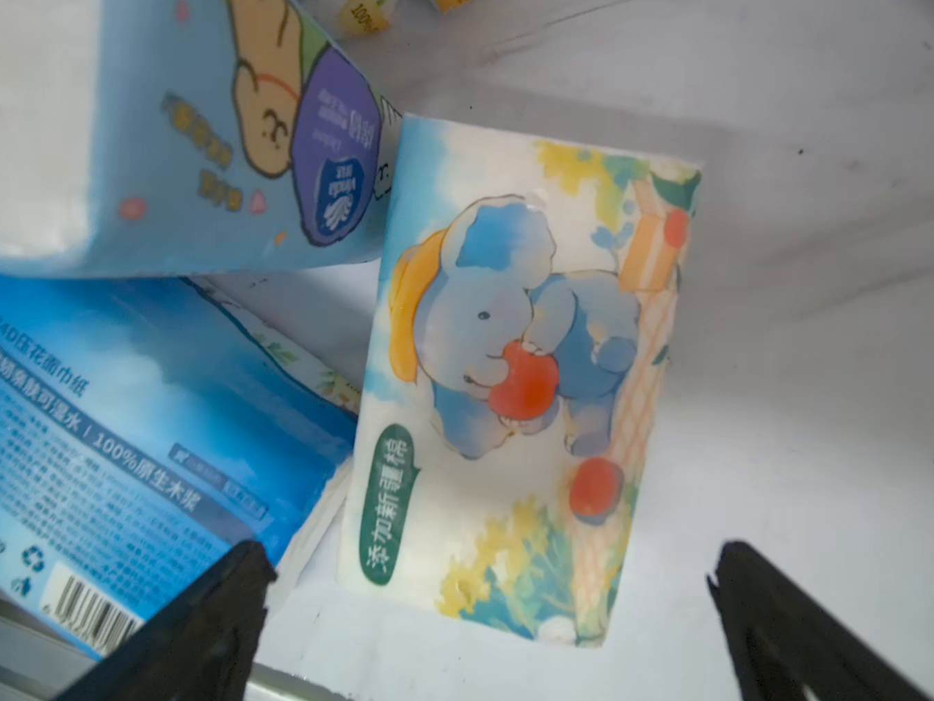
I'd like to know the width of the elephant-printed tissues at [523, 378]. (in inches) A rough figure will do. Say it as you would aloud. three inches
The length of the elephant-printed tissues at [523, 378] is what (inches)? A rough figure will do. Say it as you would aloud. five inches
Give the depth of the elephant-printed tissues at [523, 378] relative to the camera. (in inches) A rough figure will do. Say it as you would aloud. five inches
